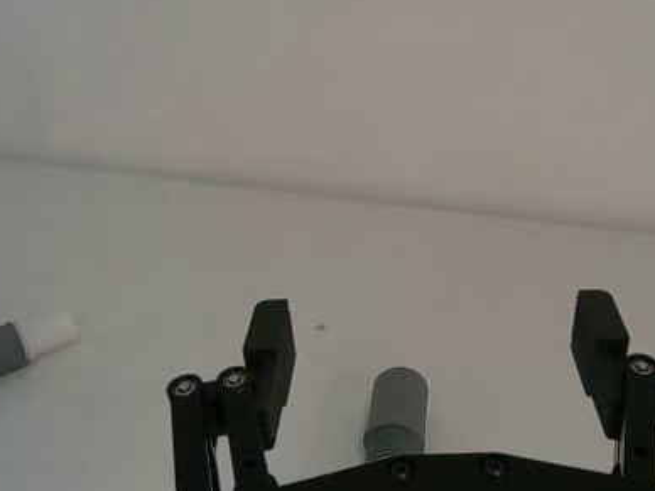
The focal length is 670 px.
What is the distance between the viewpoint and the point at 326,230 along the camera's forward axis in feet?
1.51

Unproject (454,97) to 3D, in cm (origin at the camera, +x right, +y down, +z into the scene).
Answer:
(8.7, -10.1, 44.1)

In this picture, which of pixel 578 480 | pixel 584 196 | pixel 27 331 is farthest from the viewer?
pixel 584 196

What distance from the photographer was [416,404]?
28.9 cm

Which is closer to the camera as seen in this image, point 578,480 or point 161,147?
point 578,480

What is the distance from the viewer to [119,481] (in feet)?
1.00

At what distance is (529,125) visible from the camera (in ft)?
1.44

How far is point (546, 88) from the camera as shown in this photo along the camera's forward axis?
41.9 cm

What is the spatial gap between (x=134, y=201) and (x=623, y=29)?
1.167ft

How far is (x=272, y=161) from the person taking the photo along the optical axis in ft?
1.69

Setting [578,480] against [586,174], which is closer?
[578,480]

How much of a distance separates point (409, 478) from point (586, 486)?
30 mm

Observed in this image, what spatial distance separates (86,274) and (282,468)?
0.20 metres

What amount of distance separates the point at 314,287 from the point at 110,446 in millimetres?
144

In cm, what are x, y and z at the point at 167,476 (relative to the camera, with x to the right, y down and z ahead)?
(-7.0, 10.2, 30.6)

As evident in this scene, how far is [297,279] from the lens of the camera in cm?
41.7

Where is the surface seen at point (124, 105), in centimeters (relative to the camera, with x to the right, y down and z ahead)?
(-15.3, -10.7, 52.4)

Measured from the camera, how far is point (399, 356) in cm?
35.8

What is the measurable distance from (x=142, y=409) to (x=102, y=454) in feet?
0.10

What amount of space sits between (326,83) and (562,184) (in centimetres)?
18.1

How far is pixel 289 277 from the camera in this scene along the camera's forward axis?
41.9cm

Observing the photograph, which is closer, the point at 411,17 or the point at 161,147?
the point at 411,17

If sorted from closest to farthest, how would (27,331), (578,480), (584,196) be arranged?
(578,480), (27,331), (584,196)
